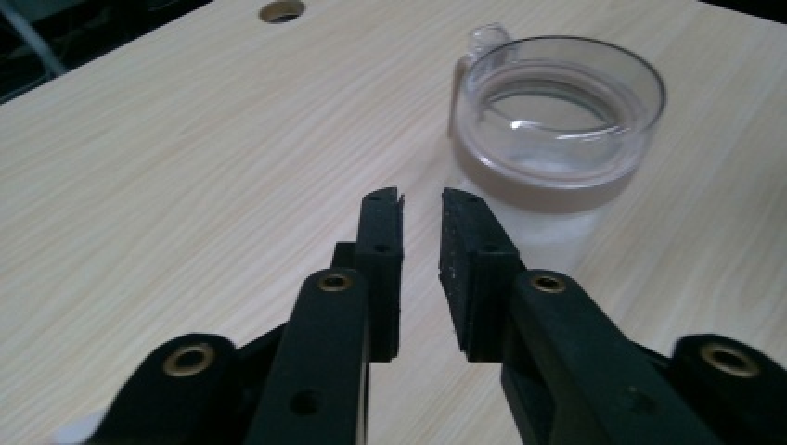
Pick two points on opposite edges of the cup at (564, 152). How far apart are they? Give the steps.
Real size ≈ 7.9 cm
Endpoints: (452, 105), (628, 179)
Apparent size = sqrt((628 - 452)^2 + (179 - 105)^2) = 191 px
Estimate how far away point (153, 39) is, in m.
0.408
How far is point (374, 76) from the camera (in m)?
0.345
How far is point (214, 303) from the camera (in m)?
0.234
